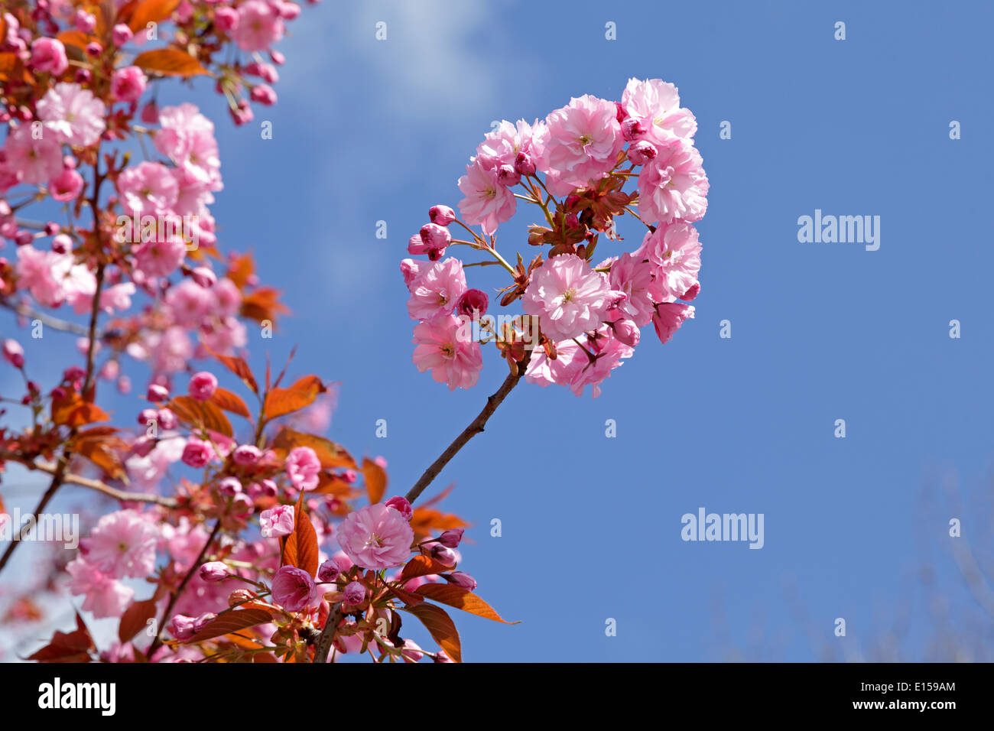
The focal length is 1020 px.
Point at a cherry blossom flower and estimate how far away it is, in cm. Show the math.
Location: (567, 297)
Endpoints: (525, 294), (612, 300)
Size in pixels = √((612 - 525)² + (300 - 294)²) = 87 px
Physical size ≈ 3.9 cm
Distance from the camera = focal length × physical size / size in pixels = 1020 × 3.9 / 87 = 45.7 cm
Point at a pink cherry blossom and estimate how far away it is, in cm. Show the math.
Location: (580, 141)
Endpoints: (556, 171), (612, 102)
Size in pixels = √((612 - 556)² + (171 - 102)²) = 89 px
Physical size ≈ 4.2 cm
Distance from the camera = focal length × physical size / size in pixels = 1020 × 4.2 / 89 = 48.1 cm
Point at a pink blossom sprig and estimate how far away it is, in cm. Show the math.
Location: (570, 234)
Endpoints: (433, 377), (690, 115)
Size in pixels = √((690 - 433)² + (377 - 115)²) = 367 px
Physical size ≈ 17.6 cm
Distance from the camera = focal length × physical size / size in pixels = 1020 × 17.6 / 367 = 48.9 cm
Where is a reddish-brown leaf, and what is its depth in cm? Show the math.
Location: (460, 599)
Endpoints: (420, 586), (517, 622)
Size in pixels = √((517 - 420)² + (622 - 586)²) = 103 px
Physical size ≈ 5.0 cm
Distance from the camera = focal length × physical size / size in pixels = 1020 × 5.0 / 103 = 49.5 cm
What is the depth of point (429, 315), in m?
0.50
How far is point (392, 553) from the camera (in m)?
0.47
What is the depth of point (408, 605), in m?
0.48
